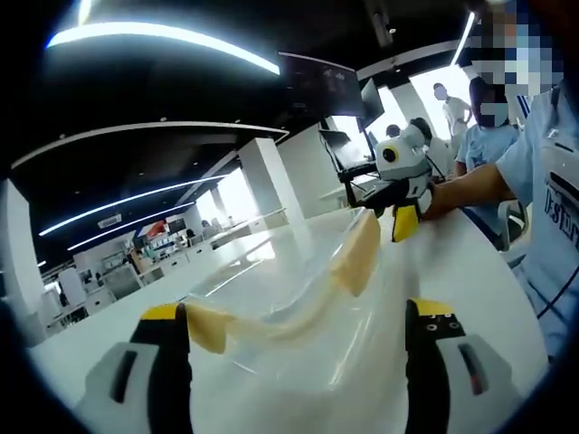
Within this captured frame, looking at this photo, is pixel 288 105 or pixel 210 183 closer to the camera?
pixel 288 105

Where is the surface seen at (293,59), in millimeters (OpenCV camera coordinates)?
(-5, -771, 699)

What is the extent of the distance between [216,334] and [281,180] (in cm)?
451.9

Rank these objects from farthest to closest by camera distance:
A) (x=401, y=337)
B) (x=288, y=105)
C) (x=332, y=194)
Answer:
(x=332, y=194), (x=288, y=105), (x=401, y=337)

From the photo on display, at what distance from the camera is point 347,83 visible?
3.025ft

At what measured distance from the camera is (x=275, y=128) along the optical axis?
428.4cm

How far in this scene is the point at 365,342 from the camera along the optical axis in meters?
0.119

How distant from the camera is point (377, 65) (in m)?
2.818

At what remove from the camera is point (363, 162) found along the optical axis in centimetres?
102.0

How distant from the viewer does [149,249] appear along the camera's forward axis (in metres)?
4.389

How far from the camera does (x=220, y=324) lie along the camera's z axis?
0.305ft

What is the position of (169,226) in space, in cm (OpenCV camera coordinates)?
(-344.0, 27.2, 444.2)

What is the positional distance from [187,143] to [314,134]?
301.6 cm

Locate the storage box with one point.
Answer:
[298, 289]

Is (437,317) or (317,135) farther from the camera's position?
(317,135)

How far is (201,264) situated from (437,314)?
2.901 feet

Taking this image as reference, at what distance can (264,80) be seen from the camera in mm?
2624

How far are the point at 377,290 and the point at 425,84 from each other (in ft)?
17.295
